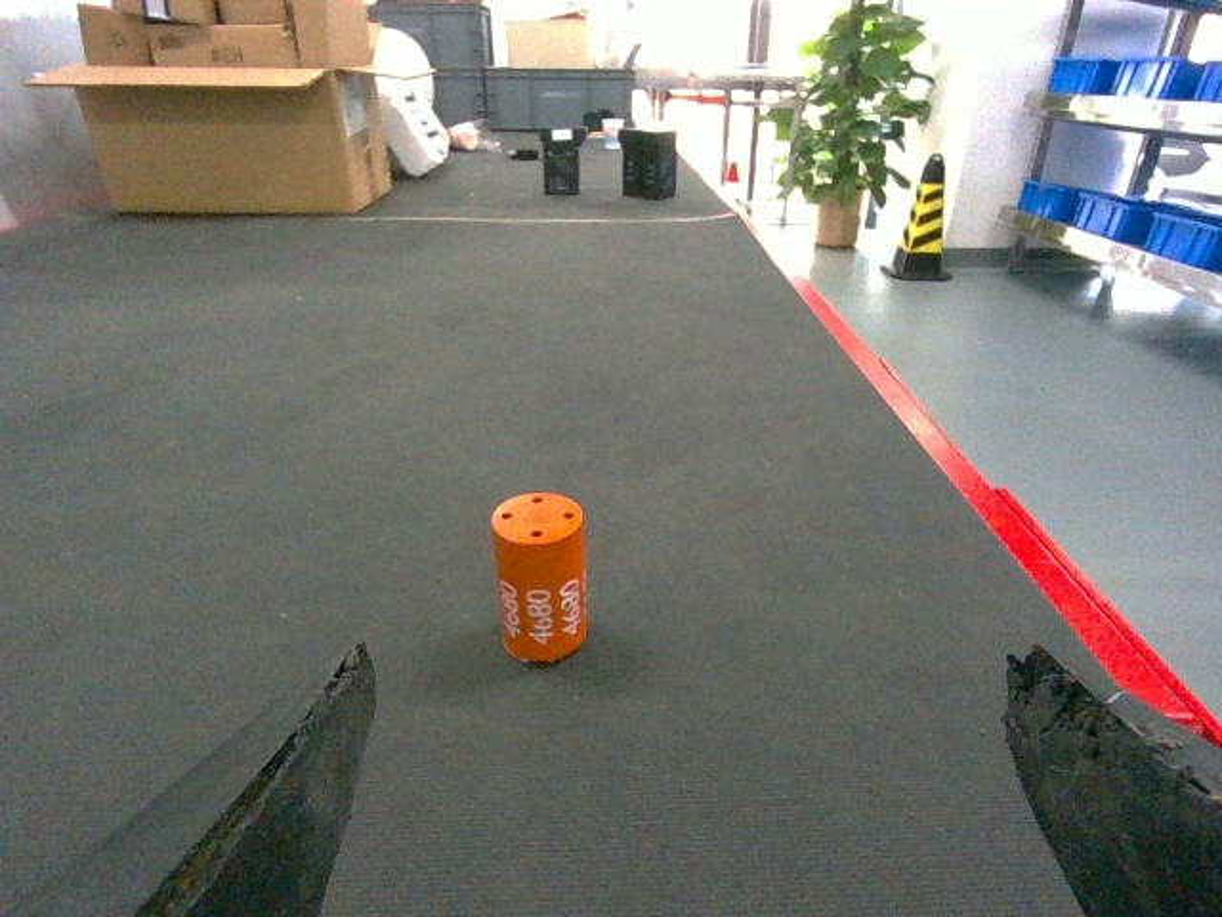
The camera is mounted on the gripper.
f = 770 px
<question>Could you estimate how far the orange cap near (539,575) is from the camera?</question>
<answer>I'd say 364 mm.</answer>
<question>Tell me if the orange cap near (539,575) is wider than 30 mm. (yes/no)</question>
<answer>Yes</answer>
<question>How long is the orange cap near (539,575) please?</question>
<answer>close to 88 mm</answer>
